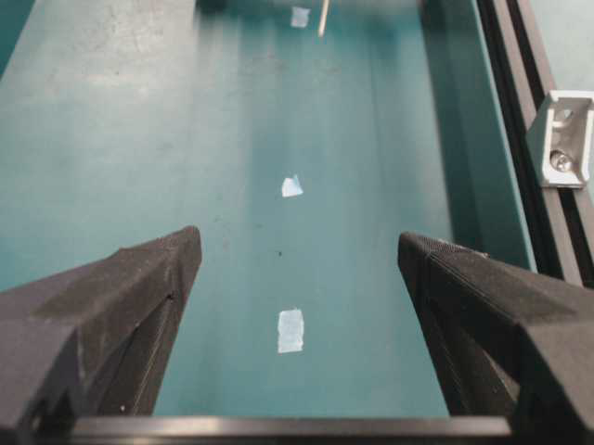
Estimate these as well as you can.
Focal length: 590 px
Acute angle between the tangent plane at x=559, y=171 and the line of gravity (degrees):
88
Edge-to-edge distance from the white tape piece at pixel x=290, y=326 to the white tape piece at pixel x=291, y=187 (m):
0.057
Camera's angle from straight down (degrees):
33
